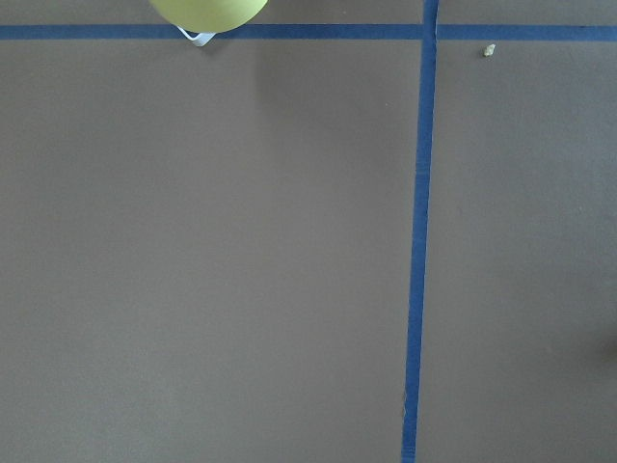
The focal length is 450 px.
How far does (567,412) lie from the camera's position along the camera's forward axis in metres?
0.315

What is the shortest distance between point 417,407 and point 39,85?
355mm

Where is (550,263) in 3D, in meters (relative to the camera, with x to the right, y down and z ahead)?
(0.165, 0.020, 0.306)

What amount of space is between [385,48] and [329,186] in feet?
0.324

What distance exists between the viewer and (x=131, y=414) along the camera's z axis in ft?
1.108

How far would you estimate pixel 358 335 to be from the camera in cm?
32.0

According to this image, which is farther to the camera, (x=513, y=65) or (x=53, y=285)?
(x=53, y=285)

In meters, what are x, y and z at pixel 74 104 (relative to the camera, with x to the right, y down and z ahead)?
(-0.166, -0.092, 0.317)

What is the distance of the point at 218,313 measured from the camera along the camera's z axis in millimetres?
325

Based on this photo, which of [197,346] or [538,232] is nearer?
[538,232]

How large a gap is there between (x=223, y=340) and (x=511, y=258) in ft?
0.693

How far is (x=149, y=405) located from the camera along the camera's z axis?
0.336 m

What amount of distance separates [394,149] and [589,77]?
0.439ft

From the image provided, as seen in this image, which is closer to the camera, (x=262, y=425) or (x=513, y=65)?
(x=513, y=65)

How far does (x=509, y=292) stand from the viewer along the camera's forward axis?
1.015 ft

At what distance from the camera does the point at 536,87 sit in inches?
11.62

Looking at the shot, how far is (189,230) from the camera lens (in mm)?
321

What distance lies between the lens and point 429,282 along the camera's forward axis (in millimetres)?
313

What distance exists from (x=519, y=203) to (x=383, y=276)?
4.09 inches

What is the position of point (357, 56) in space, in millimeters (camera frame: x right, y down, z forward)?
(32, -119, 301)

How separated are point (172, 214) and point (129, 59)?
111 millimetres
